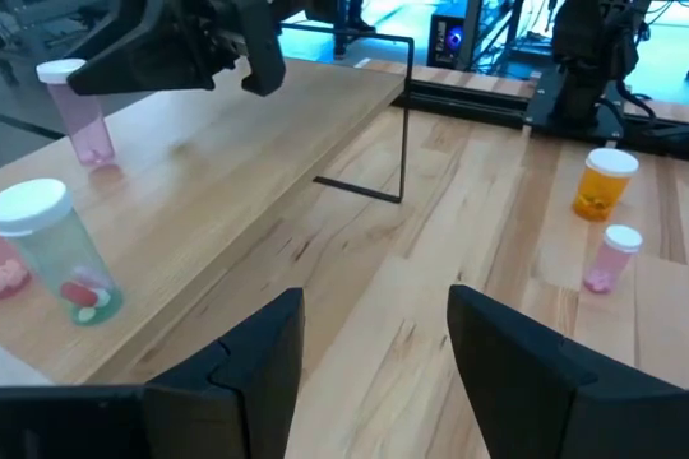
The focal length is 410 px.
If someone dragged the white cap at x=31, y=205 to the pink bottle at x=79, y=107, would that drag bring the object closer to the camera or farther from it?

Farther.

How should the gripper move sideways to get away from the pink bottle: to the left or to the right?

Right.

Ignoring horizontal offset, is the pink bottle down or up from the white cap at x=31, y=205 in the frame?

Up.

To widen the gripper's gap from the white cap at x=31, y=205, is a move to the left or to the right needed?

Right.

